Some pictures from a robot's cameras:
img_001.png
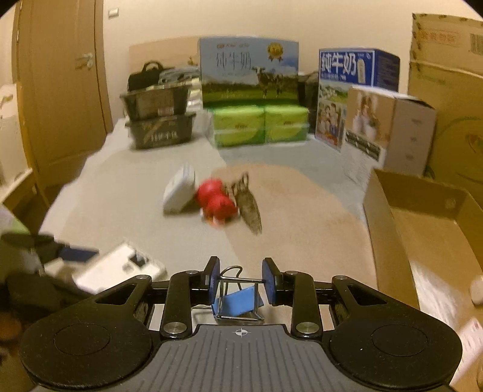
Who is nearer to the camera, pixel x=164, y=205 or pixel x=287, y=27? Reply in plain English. Pixel x=164, y=205 is closer to the camera.
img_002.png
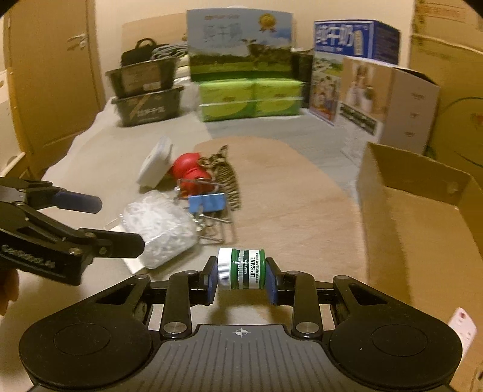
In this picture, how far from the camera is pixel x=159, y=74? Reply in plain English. I'd say 46.9 cm.
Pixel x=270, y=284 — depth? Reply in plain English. The camera is 10.3 cm from pixel x=270, y=284.
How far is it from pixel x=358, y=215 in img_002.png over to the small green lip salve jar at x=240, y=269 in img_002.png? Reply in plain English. It comes to 18.6 cm.
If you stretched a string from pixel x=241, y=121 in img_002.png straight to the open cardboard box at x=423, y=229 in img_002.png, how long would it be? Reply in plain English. I get 42.9 cm.
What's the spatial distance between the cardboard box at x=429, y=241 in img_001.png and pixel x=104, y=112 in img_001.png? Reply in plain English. Somewhere around 189.7 cm.
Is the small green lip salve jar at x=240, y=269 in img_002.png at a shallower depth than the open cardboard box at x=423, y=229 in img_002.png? Yes.
